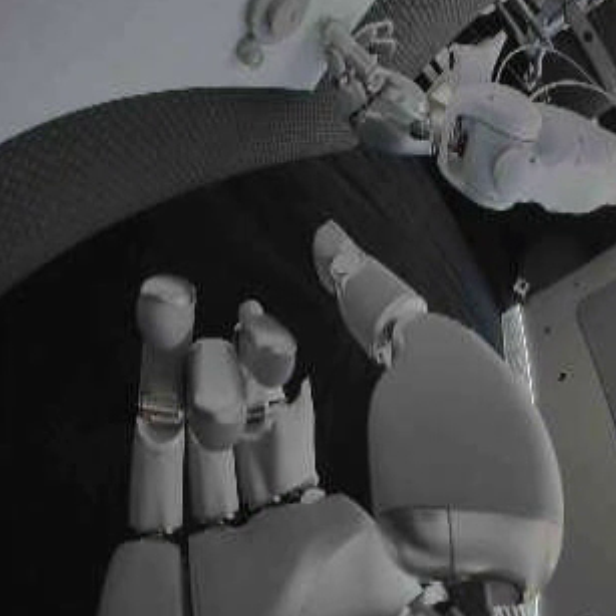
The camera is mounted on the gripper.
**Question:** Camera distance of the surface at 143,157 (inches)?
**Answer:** About 8.5 in

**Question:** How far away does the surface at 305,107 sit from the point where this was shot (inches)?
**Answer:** About 14.7 in

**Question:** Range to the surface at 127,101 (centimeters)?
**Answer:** About 15.8 cm

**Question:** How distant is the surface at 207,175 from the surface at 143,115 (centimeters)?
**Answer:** About 14.9 cm

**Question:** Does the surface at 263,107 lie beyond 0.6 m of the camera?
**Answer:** No

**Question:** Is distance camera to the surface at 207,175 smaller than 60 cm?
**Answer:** Yes

